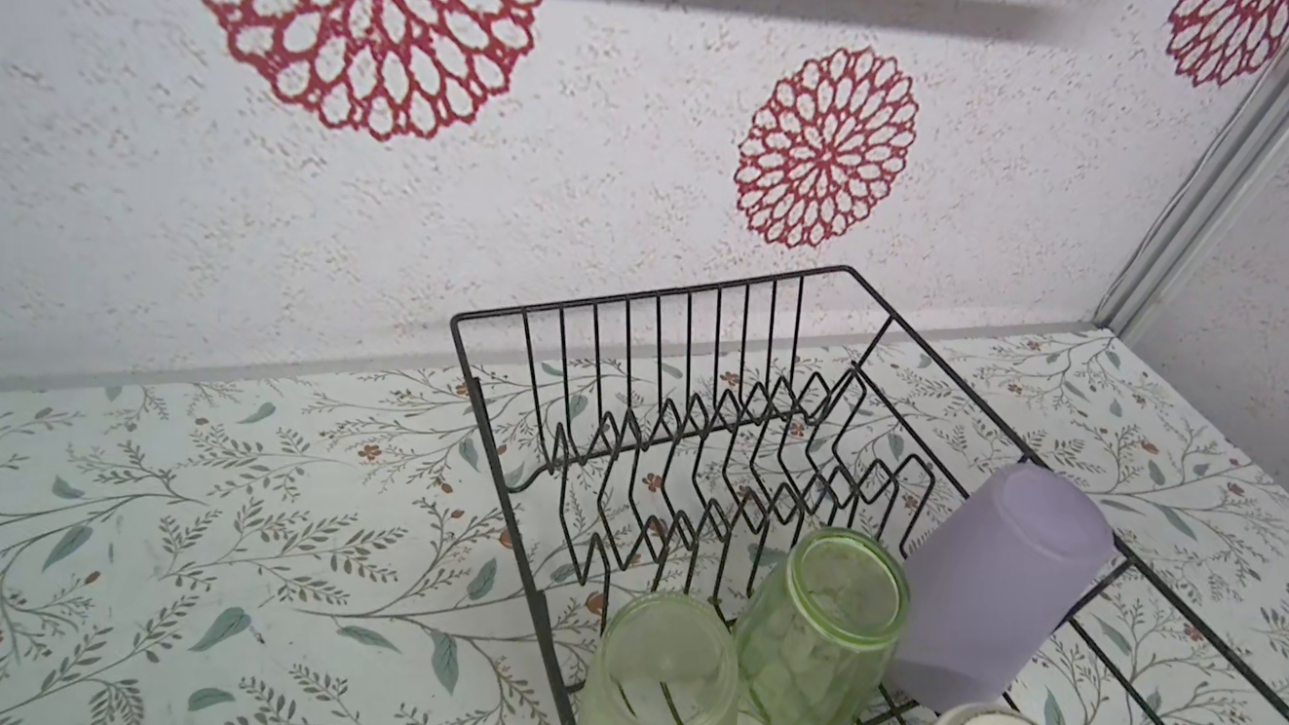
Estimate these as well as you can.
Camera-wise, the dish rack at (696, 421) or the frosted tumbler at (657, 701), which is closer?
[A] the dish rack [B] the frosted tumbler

B

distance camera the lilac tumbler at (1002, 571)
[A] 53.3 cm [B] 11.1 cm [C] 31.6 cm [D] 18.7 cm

C

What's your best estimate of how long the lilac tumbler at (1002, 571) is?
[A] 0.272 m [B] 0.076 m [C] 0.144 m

C

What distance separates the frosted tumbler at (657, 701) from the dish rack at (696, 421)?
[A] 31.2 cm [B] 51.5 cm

A

